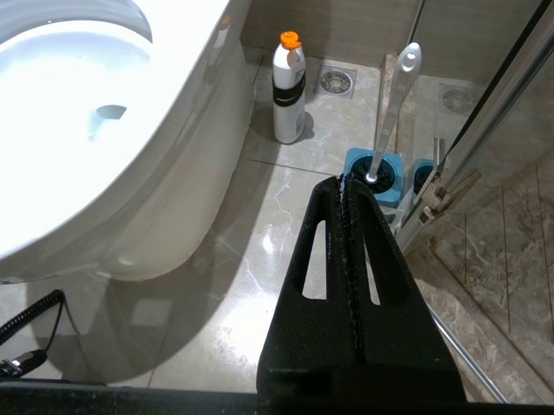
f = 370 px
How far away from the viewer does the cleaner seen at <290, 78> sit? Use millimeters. Around 682 millimeters.
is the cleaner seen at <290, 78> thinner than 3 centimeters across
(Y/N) N
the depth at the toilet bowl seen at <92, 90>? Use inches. 23.5 inches from the camera.
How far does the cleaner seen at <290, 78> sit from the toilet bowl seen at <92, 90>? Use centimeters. 32.9 centimeters
